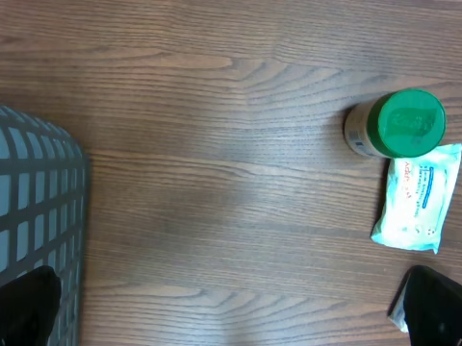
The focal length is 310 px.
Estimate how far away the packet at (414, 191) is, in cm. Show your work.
Real size: about 7.3 cm
Opposite edges: (387, 185), (450, 201)
Size in pixels = sqrt((450 - 387)^2 + (201 - 185)^2) = 65 px
Distance = focal length * real size / size in pixels = 310 * 7.3 / 65 = 34.8 cm
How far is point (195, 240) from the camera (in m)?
0.387
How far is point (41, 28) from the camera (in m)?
0.368
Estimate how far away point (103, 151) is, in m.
0.379
